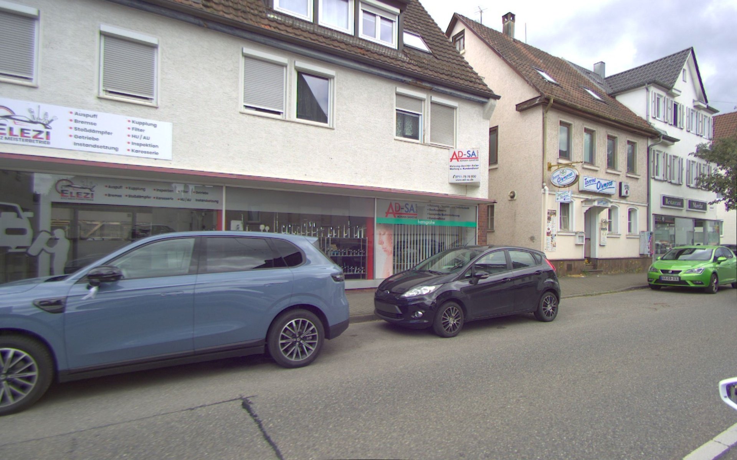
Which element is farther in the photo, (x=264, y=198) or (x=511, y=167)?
(x=511, y=167)

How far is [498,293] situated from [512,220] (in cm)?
906

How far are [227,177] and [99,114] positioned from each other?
2490 mm

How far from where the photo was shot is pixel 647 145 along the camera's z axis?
18.3m

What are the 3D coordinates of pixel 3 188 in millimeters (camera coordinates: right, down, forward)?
(-10936, -1260, 11231)

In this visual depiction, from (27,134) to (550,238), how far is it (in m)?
15.1

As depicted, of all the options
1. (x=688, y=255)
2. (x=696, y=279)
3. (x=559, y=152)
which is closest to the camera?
(x=696, y=279)

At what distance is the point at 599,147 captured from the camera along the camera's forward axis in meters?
16.2

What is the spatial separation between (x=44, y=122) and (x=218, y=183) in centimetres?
308

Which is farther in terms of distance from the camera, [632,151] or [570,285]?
[632,151]

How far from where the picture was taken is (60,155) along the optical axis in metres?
6.90

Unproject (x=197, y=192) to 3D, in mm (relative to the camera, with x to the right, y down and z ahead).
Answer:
(-3722, -828, 8115)

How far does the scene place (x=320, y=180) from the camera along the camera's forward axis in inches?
368

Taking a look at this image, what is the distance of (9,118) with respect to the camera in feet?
21.5

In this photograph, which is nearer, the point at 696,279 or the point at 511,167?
the point at 696,279

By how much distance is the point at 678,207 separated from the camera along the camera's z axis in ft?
65.9

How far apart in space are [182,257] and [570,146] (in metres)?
14.9

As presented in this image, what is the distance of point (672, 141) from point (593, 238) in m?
8.83

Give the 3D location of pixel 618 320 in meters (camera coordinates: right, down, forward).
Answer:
(4.72, 1.60, 7.20)

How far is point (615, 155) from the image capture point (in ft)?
55.2

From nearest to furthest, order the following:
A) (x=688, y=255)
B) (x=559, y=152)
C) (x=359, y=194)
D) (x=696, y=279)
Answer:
1. (x=359, y=194)
2. (x=696, y=279)
3. (x=688, y=255)
4. (x=559, y=152)

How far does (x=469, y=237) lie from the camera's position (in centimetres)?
1243

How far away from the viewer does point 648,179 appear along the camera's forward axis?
60.3 feet
